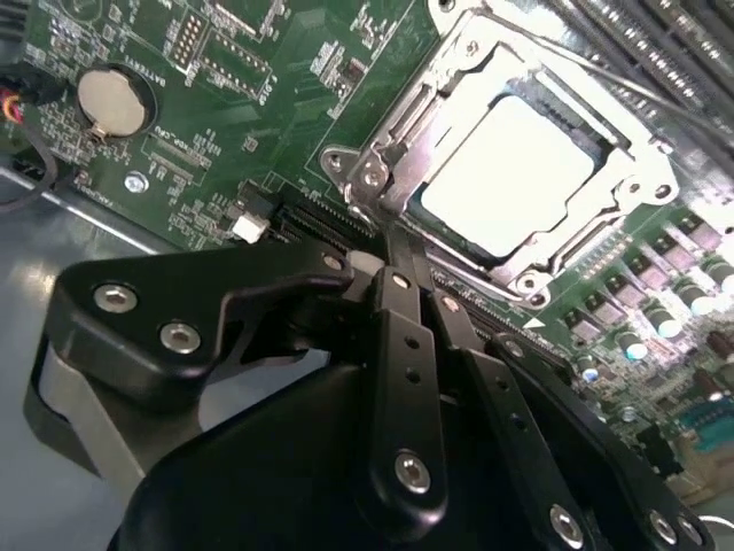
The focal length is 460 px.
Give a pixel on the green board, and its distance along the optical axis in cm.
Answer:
[264, 92], 14.2 cm

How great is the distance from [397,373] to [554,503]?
31 mm

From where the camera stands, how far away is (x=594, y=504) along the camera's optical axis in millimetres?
87

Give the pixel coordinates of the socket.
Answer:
(395,172)

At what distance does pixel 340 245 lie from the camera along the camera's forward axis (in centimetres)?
16.8

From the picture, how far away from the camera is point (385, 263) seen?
136mm

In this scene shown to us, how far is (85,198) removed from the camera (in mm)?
164

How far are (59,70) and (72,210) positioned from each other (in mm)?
46

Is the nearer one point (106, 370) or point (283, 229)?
point (106, 370)

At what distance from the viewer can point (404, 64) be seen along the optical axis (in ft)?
0.444

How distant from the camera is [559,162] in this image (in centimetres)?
14.1

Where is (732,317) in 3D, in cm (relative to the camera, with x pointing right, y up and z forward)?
(14.8, -1.8, 18.1)

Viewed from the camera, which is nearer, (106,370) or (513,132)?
(106,370)

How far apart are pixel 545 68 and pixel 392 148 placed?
0.050 meters

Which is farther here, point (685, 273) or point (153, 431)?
point (685, 273)

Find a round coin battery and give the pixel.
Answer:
(116,101)

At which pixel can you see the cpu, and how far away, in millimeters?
(518,172), 144 millimeters

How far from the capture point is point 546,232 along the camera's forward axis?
157 millimetres

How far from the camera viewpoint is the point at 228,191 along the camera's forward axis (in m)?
0.161

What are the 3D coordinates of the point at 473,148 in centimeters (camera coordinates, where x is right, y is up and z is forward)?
(3.3, 3.9, 14.0)

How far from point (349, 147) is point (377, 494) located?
0.116m
